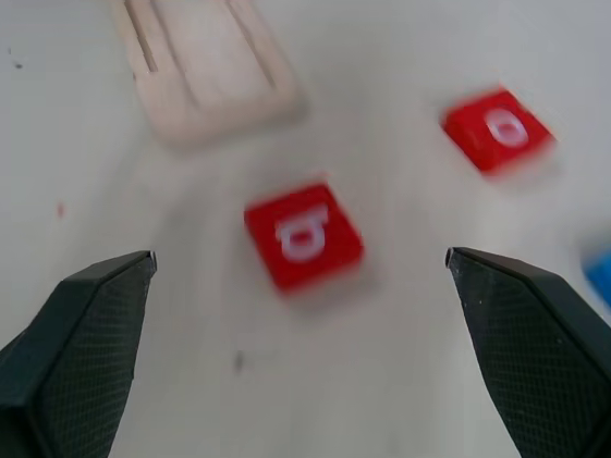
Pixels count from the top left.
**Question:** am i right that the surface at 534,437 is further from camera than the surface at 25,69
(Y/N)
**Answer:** N

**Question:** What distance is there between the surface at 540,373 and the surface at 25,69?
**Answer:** 0.219 m

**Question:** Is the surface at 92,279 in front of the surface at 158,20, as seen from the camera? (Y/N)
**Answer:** Y

